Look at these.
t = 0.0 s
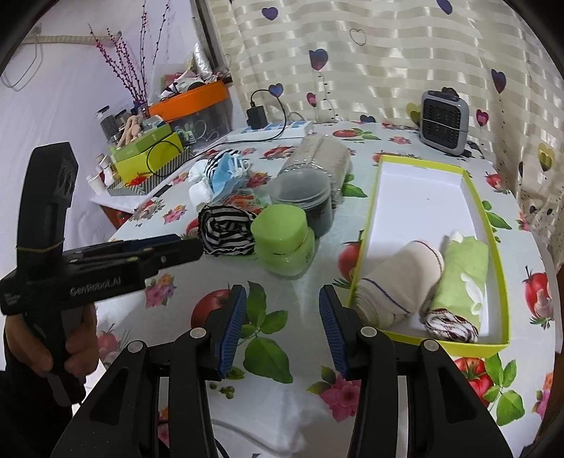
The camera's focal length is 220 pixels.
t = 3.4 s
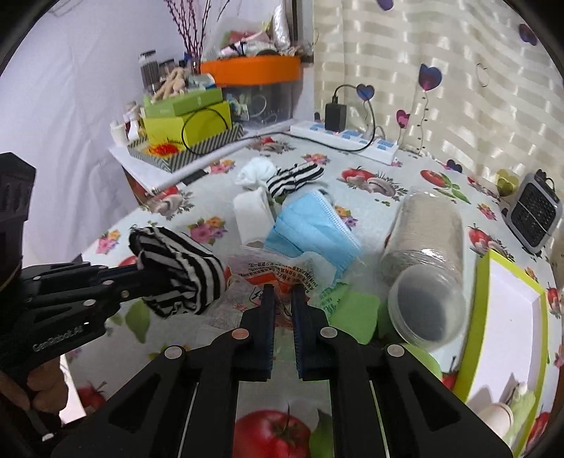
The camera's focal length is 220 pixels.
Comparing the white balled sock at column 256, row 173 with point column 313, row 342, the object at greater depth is the white balled sock at column 256, row 173.
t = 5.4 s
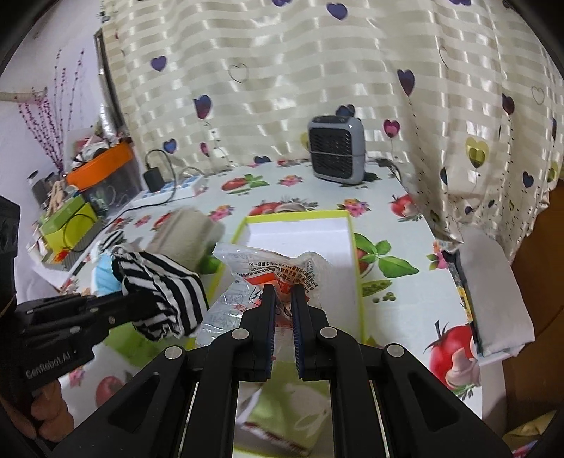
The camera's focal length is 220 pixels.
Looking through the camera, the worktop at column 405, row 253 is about 24.2 cm away.
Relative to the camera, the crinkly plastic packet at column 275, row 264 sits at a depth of 12.5 cm.
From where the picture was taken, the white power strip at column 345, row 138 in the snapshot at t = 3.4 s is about 42.2 cm away.
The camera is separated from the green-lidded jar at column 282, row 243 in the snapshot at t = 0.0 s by 18.1 cm.
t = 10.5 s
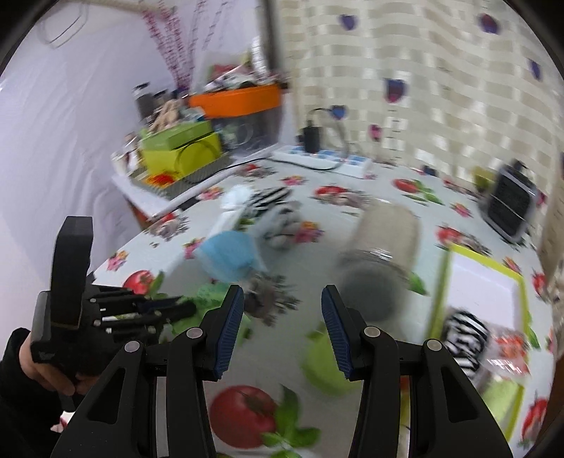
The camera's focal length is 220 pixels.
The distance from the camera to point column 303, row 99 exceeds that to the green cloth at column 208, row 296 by 33.8 cm.
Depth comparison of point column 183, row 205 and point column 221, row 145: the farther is point column 221, row 145.
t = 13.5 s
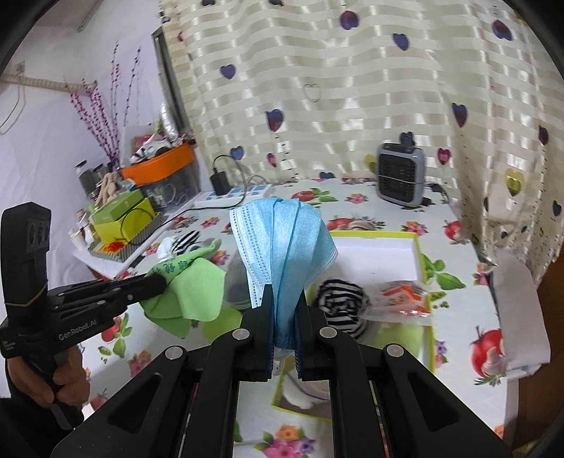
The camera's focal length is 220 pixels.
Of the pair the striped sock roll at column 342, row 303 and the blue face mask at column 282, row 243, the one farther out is the striped sock roll.
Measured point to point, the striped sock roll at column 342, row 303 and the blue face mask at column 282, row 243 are 16.5 cm apart.
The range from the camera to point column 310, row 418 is 16.1 cm.
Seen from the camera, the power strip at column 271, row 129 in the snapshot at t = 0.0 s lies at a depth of 55.1 cm.
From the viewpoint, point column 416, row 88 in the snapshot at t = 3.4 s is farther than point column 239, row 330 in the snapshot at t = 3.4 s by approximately 24.6 cm.
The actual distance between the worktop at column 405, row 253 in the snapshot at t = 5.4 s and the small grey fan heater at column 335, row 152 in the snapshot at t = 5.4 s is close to 22.8 cm.
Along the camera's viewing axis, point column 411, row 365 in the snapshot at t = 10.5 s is 6.1 cm out.
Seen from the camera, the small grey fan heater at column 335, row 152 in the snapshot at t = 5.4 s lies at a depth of 37.1 cm.
